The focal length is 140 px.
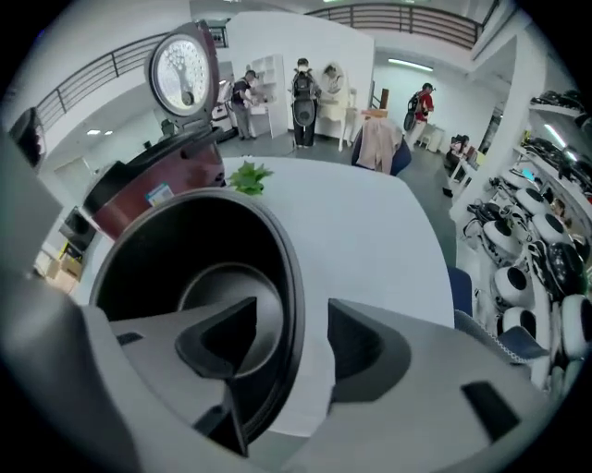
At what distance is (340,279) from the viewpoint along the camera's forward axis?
8.68 inches

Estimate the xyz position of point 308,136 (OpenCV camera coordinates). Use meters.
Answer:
(0.257, -1.790, 2.279)

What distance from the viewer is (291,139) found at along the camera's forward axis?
2.800 metres

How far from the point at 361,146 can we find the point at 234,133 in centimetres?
411.4

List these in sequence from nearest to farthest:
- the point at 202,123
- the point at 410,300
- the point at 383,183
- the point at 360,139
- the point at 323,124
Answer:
the point at 410,300 → the point at 202,123 → the point at 383,183 → the point at 360,139 → the point at 323,124

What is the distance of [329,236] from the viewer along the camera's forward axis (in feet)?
0.893

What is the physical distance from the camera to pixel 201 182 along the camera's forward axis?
0.265m

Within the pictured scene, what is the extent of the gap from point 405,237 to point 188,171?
1.582 ft

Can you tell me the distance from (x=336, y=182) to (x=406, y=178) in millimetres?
2385

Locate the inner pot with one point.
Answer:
[294, 270]

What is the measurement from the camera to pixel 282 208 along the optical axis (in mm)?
326

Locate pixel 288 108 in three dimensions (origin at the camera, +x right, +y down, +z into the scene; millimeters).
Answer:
(-159, -3059, 2760)

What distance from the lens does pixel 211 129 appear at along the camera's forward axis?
258 mm

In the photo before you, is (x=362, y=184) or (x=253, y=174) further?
(x=362, y=184)

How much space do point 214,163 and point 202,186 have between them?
6.2 cm

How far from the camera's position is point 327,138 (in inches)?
108.93

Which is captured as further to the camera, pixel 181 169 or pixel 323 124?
pixel 323 124

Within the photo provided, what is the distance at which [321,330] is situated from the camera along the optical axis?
17.6 centimetres
